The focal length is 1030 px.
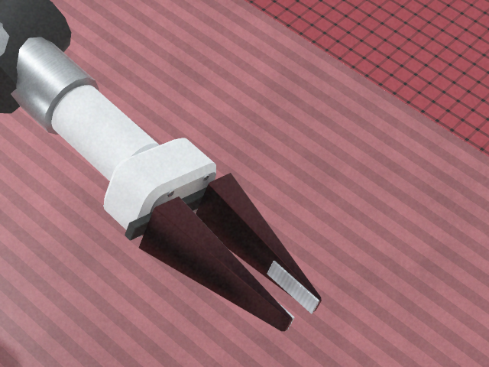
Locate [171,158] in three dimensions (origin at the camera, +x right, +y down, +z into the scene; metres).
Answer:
(-0.047, -0.016, 0.670)

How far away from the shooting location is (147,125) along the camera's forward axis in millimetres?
1086

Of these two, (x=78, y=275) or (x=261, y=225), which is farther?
(x=78, y=275)

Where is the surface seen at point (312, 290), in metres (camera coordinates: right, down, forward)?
(0.043, 0.067, 0.645)

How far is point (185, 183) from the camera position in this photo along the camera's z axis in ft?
2.171

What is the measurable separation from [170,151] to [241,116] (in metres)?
0.425

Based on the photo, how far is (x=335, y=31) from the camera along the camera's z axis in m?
2.470

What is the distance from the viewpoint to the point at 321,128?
3.563 feet

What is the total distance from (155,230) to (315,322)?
340 millimetres

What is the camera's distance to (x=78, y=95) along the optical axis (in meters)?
0.694

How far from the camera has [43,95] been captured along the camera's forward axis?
695mm

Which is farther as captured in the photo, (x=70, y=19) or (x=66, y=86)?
(x=70, y=19)

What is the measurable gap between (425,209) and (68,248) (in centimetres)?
35.2

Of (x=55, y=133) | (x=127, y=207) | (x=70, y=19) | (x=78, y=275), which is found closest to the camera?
(x=127, y=207)

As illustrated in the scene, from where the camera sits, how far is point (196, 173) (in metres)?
0.670

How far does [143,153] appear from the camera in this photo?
66.4 cm

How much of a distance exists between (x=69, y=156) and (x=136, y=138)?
1.302 feet

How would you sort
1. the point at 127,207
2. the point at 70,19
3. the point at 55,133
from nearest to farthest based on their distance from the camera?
the point at 127,207
the point at 55,133
the point at 70,19

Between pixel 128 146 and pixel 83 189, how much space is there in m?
0.372

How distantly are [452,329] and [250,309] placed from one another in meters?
0.367

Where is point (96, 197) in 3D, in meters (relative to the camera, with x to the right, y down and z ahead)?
(-0.147, 0.014, 1.028)

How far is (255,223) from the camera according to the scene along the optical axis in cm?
66.4

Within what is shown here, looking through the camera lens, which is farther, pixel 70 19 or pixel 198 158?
pixel 70 19
